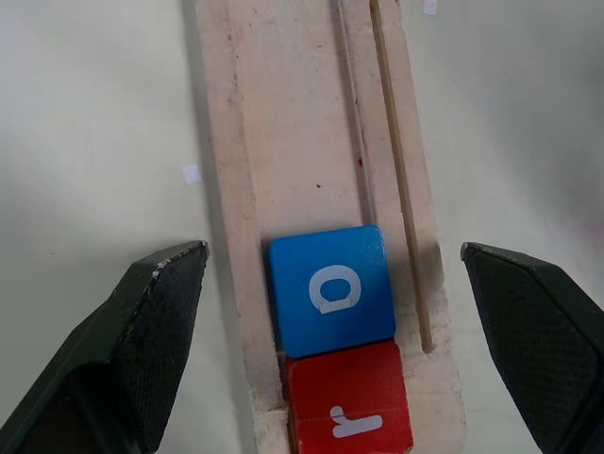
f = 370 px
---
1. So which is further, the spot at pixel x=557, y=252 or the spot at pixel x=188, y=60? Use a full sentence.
In terms of distance to the camera, between the spot at pixel x=557, y=252 and the spot at pixel x=188, y=60 the larger belongs to the spot at pixel x=557, y=252.
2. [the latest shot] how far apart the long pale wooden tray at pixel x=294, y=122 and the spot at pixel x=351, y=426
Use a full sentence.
A straight line from the long pale wooden tray at pixel x=294, y=122 to the spot at pixel x=351, y=426 would be 3.3 in long.
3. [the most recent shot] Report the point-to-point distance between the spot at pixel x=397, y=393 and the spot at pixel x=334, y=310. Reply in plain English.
Straight-line distance, the spot at pixel x=397, y=393 to the spot at pixel x=334, y=310: 1.1 in.
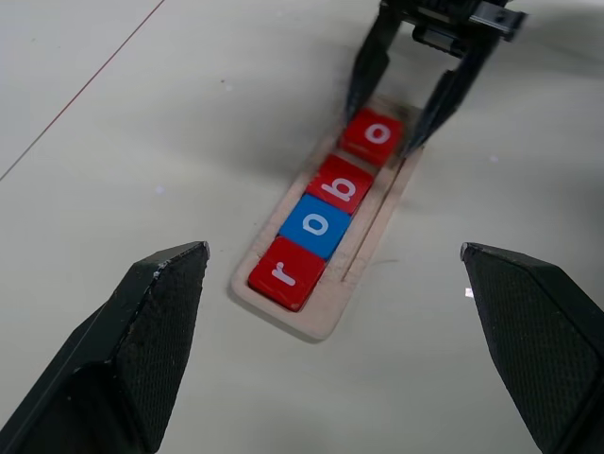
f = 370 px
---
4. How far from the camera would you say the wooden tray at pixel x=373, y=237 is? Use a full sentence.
The distance between the lens and the wooden tray at pixel x=373, y=237 is 8.1 in.
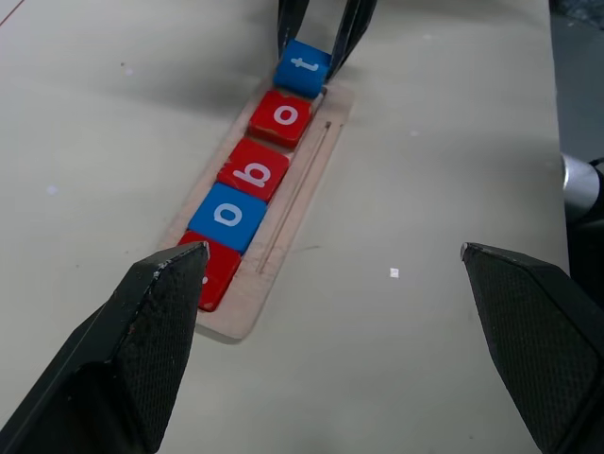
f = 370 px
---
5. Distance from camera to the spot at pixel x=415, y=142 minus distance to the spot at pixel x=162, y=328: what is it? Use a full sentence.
Relative to the spot at pixel x=162, y=328, the spot at pixel x=415, y=142 is further back by 6.0 in.
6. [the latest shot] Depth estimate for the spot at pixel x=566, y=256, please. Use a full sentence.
As far as I can tell, the spot at pixel x=566, y=256 is 7.8 in from the camera.
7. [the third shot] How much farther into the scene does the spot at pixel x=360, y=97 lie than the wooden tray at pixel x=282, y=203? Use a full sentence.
Taking the wooden tray at pixel x=282, y=203 as the reference, the spot at pixel x=360, y=97 is farther away by 1.5 in.
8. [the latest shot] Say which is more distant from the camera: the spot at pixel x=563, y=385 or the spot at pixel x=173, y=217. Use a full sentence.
Given the spot at pixel x=563, y=385 and the spot at pixel x=173, y=217, the farther one from the lens is the spot at pixel x=173, y=217.
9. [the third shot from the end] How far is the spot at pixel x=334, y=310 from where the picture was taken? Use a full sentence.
Seen from the camera, the spot at pixel x=334, y=310 lies at a depth of 3.7 in.
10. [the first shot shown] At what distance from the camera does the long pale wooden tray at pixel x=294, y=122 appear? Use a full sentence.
The distance between the camera and the long pale wooden tray at pixel x=294, y=122 comes out to 4.2 in.
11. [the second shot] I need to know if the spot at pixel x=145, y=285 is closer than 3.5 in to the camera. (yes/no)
Yes
